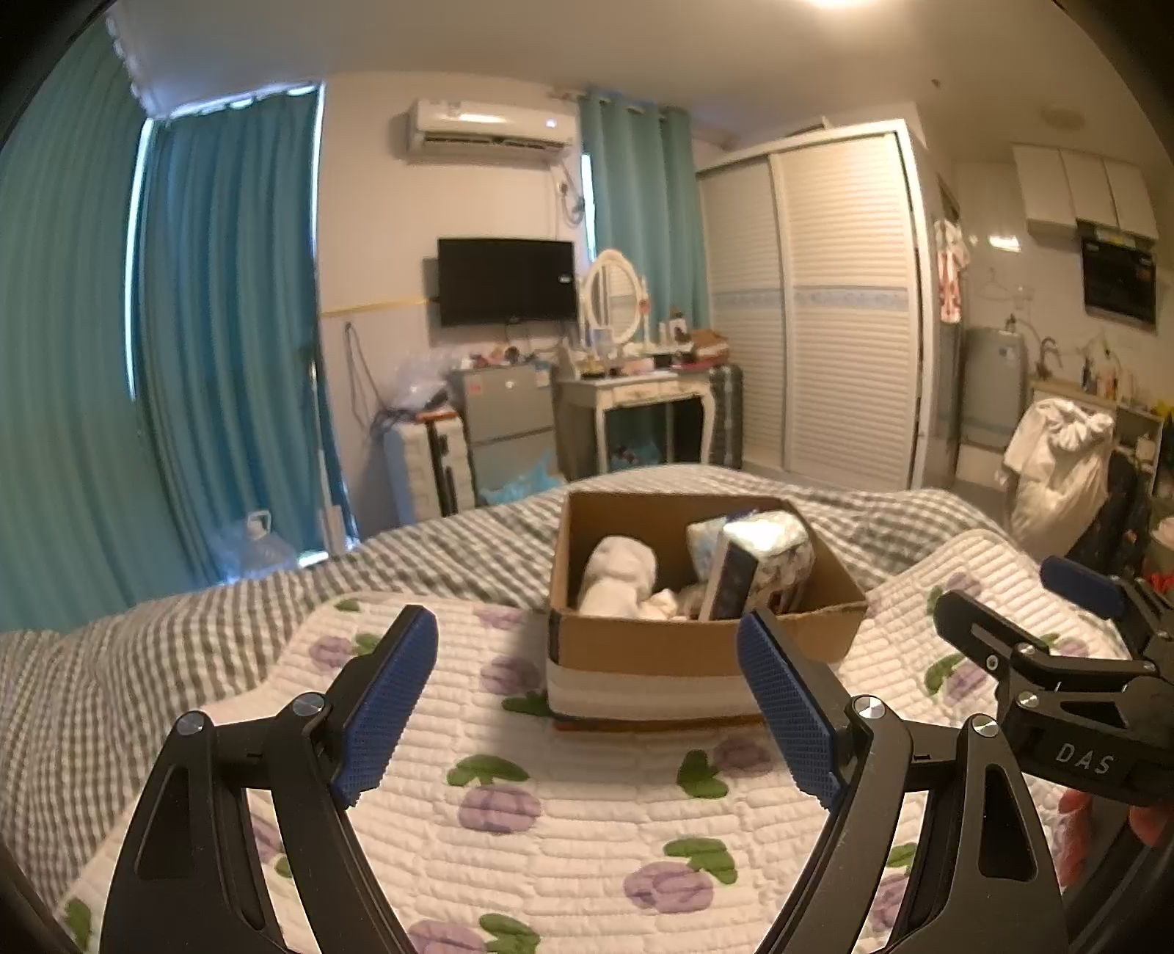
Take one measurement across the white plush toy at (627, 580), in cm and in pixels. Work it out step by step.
Physical size ≈ 6.0 cm
Opposite edges: (584, 571), (652, 585)
Size in pixels = sqrt((652 - 584)^2 + (585 - 571)^2) = 69 px
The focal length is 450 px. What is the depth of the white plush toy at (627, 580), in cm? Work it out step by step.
Depth = focal length * physical size / size in pixels = 450 * 6.0 / 69 = 39.1 cm
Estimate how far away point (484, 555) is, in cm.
50.4
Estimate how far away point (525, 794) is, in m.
0.241
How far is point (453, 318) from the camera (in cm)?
192.8
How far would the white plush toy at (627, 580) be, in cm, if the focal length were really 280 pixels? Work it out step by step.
Depth = focal length * physical size / size in pixels = 280 * 6.0 / 69 = 24.3 cm
